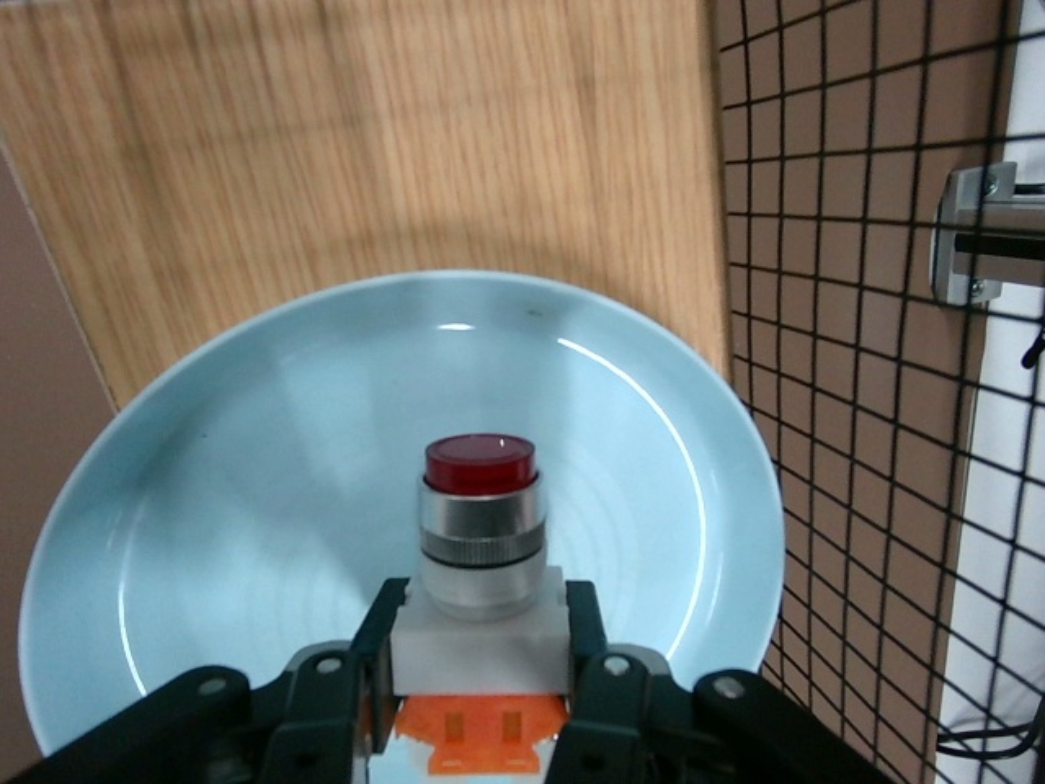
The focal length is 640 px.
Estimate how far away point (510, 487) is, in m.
0.128
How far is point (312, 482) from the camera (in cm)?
15.1
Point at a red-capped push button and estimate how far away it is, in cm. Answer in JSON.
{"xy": [477, 464], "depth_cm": 12.7}
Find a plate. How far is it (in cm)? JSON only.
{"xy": [231, 530], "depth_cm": 14.8}
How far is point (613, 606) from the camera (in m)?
0.185
